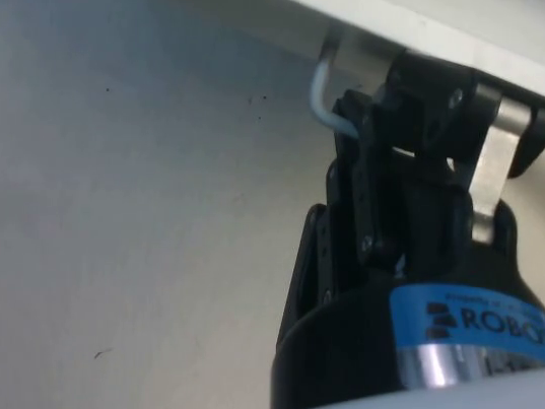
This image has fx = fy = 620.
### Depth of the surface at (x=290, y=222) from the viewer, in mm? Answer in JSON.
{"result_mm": 535}

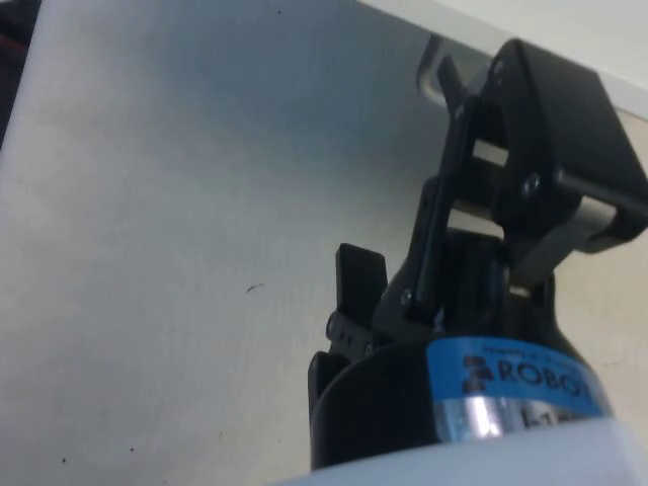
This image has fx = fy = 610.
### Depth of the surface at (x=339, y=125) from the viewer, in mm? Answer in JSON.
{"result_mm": 498}

